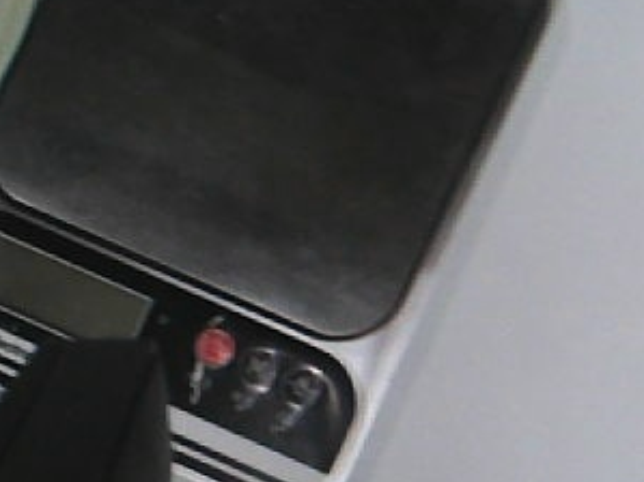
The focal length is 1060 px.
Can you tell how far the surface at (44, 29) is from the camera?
Roughly 12.5 in.

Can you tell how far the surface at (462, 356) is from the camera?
Roughly 13.8 in.

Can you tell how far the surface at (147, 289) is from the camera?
Roughly 13.1 in.

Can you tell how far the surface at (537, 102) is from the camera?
Roughly 13.5 in.

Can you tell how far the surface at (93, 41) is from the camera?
Roughly 12.5 in.

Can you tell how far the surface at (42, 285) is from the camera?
Roughly 13.2 in.

